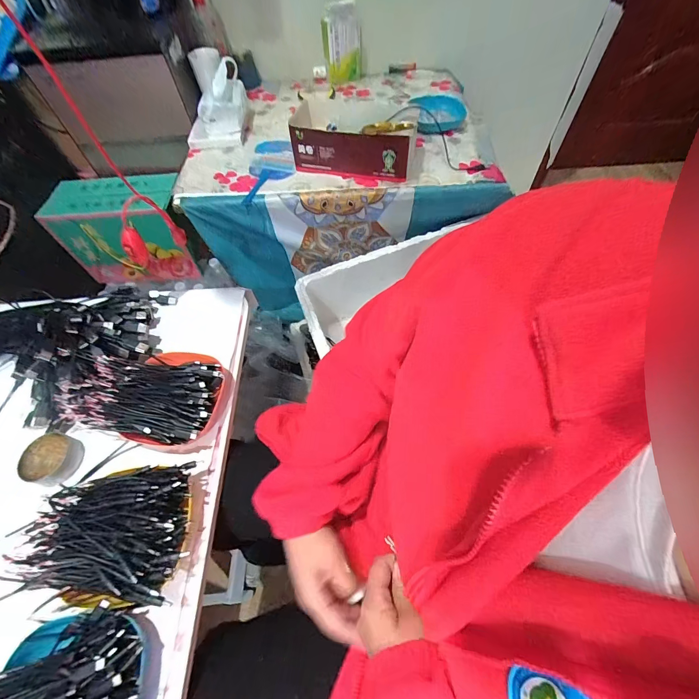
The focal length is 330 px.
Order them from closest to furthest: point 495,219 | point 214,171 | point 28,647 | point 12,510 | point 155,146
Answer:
point 495,219, point 28,647, point 12,510, point 214,171, point 155,146

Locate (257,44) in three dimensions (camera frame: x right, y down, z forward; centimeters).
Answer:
(-23.6, -78.2, 85.7)

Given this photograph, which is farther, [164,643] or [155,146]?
[155,146]

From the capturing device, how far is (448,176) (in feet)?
2.400

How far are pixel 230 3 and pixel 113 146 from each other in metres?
0.446

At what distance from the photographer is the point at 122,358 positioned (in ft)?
1.582

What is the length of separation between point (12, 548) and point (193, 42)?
1103 millimetres

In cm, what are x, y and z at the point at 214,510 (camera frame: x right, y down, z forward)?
(-16.8, 20.0, 41.6)

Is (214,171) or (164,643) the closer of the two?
(164,643)

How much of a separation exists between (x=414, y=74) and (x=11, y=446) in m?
1.235

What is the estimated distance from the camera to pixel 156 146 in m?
0.874

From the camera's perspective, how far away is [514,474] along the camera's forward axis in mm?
181

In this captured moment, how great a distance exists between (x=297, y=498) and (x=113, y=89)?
37.93 inches

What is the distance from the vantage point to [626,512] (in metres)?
0.160

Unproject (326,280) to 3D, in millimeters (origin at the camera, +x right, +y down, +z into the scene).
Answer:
(-53, -164, 793)

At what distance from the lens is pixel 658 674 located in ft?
0.446

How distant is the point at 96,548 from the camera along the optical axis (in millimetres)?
346

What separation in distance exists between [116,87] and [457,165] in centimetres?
78.2

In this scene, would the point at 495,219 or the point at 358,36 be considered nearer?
the point at 495,219

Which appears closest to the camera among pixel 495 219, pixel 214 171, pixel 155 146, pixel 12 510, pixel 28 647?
pixel 495 219

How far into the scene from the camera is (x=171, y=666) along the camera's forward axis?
334mm

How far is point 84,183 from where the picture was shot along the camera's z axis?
0.839 metres

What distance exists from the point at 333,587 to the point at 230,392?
0.275m
